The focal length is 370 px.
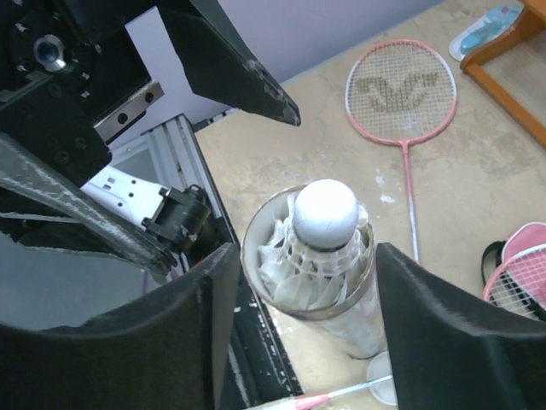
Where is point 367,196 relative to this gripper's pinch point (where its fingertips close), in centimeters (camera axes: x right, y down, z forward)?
(14.2, -3.1, 45.1)

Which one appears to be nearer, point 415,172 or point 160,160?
point 415,172

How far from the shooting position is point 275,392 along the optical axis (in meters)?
0.515

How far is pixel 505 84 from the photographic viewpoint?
2.001ft

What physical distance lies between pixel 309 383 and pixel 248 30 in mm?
601

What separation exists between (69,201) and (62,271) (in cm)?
66.0

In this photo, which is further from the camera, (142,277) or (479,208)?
(142,277)

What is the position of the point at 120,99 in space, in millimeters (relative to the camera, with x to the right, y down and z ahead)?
(-83, -58, 213)

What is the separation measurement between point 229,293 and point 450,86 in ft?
2.143

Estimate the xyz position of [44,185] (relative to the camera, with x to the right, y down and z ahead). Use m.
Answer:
(-0.079, -0.007, 0.137)

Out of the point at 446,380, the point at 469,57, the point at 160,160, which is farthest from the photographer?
the point at 160,160

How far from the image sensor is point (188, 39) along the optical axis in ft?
0.634

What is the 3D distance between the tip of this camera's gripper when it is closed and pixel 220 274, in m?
0.046

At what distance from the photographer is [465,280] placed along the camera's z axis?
1.643 feet

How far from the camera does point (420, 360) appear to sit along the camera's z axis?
8.3 cm

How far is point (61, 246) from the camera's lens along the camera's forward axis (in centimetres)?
17.1

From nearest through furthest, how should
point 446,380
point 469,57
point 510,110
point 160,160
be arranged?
point 446,380
point 510,110
point 469,57
point 160,160

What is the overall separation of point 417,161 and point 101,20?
0.530 m

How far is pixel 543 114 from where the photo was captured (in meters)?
0.566

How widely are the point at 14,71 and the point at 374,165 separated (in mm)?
531

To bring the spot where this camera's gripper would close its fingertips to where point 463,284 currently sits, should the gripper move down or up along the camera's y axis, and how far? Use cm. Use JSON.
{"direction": "down", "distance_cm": 9.5}

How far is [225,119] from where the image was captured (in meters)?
0.761

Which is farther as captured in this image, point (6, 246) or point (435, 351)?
point (6, 246)

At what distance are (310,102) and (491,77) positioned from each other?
330 mm

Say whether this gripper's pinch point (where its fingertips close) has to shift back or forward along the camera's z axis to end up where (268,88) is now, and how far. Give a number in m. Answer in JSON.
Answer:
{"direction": "forward", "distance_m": 0.036}

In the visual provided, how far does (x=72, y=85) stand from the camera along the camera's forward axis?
7.60 inches

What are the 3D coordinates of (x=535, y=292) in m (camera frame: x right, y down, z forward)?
(0.342, 0.114, 0.445)
